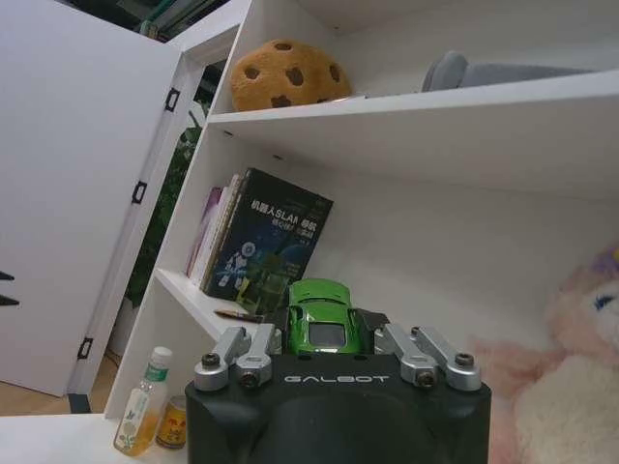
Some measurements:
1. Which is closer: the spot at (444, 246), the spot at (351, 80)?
spot at (444, 246)
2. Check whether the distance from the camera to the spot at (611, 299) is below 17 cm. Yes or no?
No.
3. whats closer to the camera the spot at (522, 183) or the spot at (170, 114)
spot at (522, 183)
